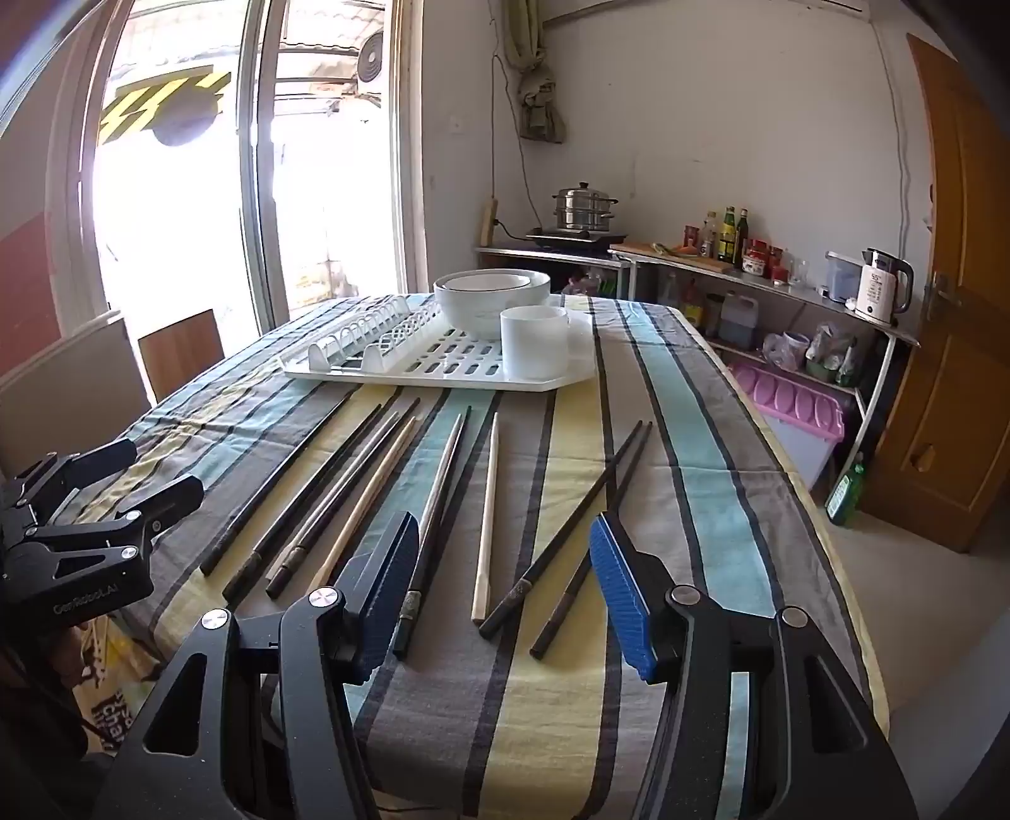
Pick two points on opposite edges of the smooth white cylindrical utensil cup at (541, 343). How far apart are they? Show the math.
Actual size: about 6.5 cm
Edges: (501, 343), (567, 343)
Apparent size = 567 - 501 = 66 px
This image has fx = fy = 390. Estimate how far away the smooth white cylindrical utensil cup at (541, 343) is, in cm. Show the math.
Distance from the camera = focal length * actual size / apparent size = 390 * 6.5 / 66 = 38.4 cm
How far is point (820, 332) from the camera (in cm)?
108.5
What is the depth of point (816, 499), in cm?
111.6
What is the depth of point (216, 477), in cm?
26.5
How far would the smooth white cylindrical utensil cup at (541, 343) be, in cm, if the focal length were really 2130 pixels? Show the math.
Distance from the camera = focal length * actual size / apparent size = 2130 * 6.5 / 66 = 209.8 cm
